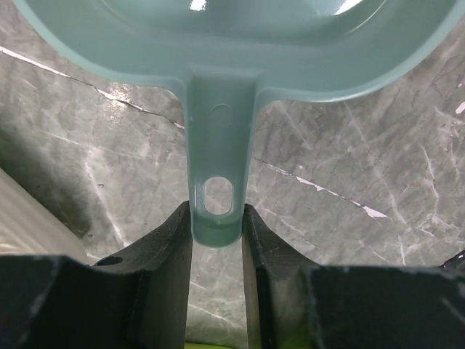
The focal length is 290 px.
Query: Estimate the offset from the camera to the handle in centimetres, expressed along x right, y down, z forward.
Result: [-0.4, -2.3, 10.6]
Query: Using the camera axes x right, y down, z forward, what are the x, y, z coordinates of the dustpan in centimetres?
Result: [-0.1, -4.5, 10.8]
